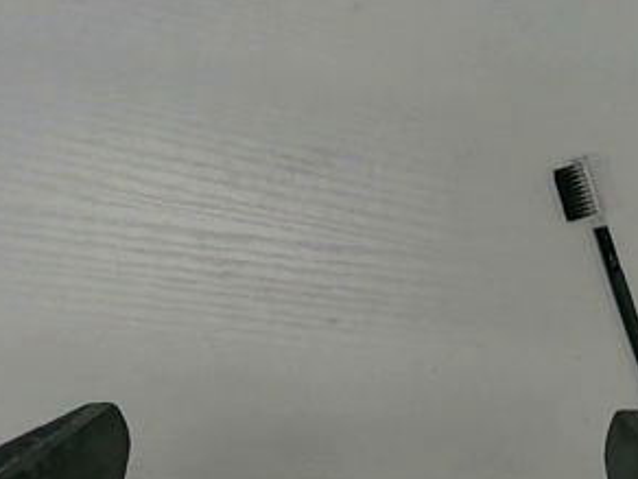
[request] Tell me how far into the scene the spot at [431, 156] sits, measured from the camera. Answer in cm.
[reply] 34.0 cm
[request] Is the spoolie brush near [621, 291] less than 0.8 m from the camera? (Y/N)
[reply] Y
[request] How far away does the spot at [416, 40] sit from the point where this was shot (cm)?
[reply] 34.4 cm
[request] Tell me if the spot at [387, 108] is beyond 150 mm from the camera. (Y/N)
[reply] Y
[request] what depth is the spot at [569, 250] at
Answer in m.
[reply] 0.342 m
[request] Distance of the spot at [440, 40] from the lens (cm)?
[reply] 34.5 cm
